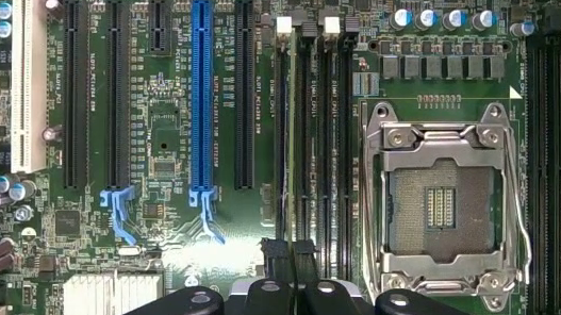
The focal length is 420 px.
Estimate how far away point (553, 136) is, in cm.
20.5
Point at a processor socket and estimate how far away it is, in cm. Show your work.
Pixel: (445, 204)
Opposite edges: (445, 293), (447, 122)
Apparent size = sqrt((447 - 445)**2 + (293 - 122)**2) = 171 px
Actual size ~ 8.3 cm
Distance = focal length * actual size / apparent size = 420 * 8.3 / 171 = 20.4 cm
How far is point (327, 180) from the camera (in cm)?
20.5
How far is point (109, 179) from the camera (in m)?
0.200
